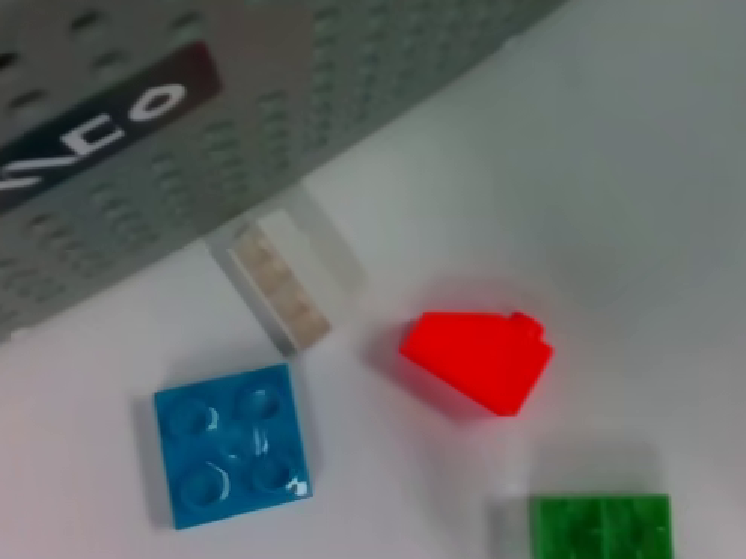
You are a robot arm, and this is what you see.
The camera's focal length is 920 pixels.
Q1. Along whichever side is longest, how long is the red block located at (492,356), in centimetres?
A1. 2.9 centimetres end to end.

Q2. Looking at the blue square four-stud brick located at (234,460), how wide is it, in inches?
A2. Roughly 1.2 inches.

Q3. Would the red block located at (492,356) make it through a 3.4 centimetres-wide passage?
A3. yes

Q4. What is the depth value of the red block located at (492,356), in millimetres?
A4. Somewhere near 213 millimetres.

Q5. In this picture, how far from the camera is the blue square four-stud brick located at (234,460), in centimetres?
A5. Depth: 20.8 centimetres.

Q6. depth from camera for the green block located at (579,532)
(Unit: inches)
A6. Around 8.4 inches.

